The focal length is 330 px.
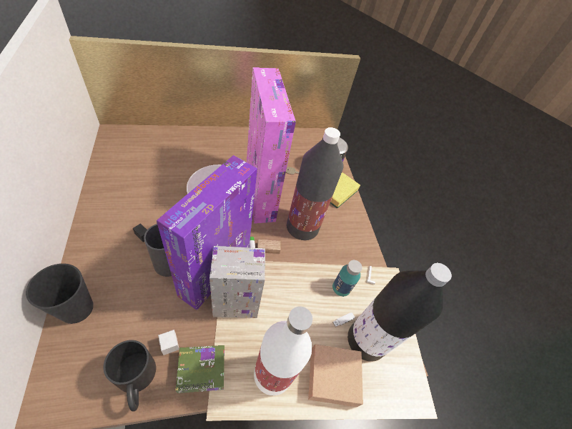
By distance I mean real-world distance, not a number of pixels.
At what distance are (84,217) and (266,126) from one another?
0.52 m

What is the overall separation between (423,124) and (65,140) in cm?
242.8

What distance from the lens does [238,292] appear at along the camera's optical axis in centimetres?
59.9

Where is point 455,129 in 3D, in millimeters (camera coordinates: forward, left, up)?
(2567, -1323, 665)

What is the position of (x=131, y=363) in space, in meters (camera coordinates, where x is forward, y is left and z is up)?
(0.616, 0.289, -0.279)

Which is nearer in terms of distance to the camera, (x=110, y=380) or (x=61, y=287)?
(x=110, y=380)

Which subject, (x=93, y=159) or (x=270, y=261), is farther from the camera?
(x=93, y=159)

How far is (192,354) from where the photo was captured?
61.7 centimetres

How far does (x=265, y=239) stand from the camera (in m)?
0.81

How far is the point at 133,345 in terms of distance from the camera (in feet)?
1.94

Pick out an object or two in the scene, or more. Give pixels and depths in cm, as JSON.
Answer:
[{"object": "mug", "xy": [129, 367], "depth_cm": 61.1}, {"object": "box", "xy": [200, 369], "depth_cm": 60.4}, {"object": "bottle", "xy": [399, 312], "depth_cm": 51.1}]

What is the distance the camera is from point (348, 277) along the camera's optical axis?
0.70 metres

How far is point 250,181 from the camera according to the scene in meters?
0.59

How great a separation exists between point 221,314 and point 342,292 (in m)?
0.27

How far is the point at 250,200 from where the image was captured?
0.64 meters

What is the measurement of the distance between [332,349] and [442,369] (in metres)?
1.04

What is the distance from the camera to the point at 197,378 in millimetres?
594

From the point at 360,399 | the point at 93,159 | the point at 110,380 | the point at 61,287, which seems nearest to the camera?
the point at 110,380
